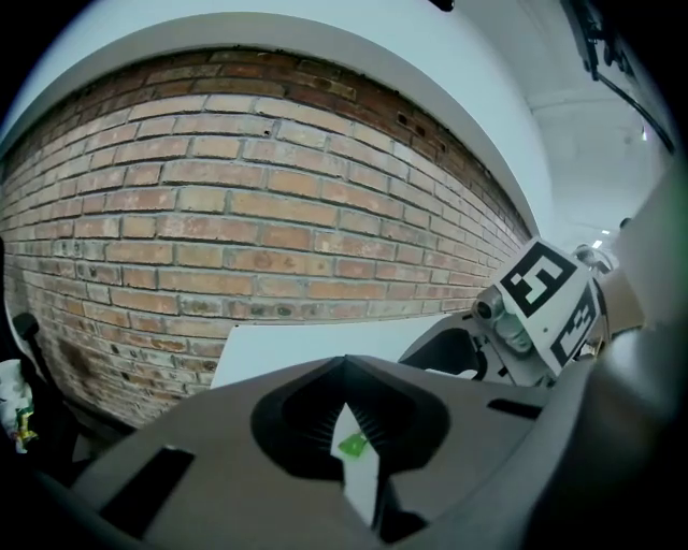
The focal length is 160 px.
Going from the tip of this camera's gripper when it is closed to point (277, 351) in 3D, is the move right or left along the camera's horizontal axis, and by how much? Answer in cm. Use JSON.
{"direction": "left", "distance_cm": 13.4}

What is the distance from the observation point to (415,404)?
46mm

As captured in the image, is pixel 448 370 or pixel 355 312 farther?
pixel 355 312

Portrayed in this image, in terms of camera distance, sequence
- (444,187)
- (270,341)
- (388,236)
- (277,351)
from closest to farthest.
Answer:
(277,351)
(270,341)
(388,236)
(444,187)

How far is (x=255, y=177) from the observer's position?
0.28 m

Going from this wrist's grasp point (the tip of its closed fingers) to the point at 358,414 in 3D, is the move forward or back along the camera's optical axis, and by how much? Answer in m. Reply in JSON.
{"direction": "back", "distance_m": 0.028}

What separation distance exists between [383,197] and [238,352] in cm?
48.6

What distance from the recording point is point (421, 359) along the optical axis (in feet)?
0.56

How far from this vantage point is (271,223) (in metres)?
0.32

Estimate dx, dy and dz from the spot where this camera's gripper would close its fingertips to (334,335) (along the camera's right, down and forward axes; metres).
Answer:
(-0.026, 0.091, 0.276)

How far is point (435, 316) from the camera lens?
0.61 m

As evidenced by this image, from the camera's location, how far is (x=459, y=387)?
5.0 centimetres

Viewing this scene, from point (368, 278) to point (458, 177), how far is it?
539mm

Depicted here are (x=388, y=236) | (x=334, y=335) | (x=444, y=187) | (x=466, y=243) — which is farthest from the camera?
(x=466, y=243)

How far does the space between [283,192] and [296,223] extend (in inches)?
2.86

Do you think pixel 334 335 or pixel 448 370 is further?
pixel 334 335

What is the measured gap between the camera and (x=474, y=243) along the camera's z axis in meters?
0.61

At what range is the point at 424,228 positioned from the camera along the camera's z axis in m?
0.47

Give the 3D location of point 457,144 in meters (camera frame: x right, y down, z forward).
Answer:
(0.450, -0.520, 0.449)

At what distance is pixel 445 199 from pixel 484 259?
0.46 metres

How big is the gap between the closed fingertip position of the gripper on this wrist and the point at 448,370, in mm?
142

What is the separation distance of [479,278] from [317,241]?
0.86 m

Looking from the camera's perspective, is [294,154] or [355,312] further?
[355,312]

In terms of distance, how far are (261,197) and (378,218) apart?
0.939 feet

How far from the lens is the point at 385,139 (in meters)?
0.36

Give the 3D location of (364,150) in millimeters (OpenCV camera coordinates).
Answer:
(57, -319, 347)

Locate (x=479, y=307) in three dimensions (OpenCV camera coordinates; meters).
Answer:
(0.127, 0.028, 0.123)
